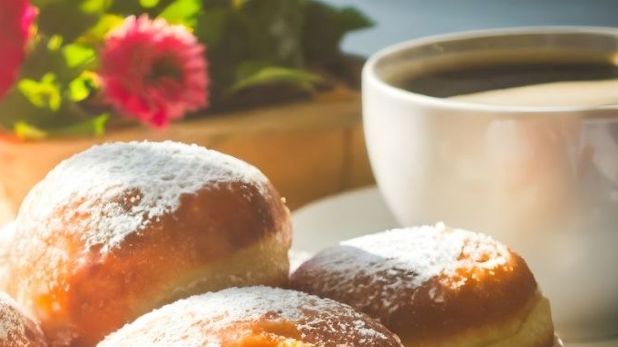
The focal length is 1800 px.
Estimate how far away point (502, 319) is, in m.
0.40
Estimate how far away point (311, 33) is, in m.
0.69
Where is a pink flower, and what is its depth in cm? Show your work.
Position in the image: (154, 70)
Edges: (109, 34), (201, 108)
Span in the image = sqrt((201 - 109)**2 + (108 - 34)**2) = 118 px
Physical span ~ 3.8 cm
Depth = focal length * physical span / span in the image = 1800 * 3.8 / 118 = 58.0 cm
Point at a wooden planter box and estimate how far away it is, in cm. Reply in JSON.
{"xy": [9, 163], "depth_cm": 57.1}
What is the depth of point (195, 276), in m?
0.40
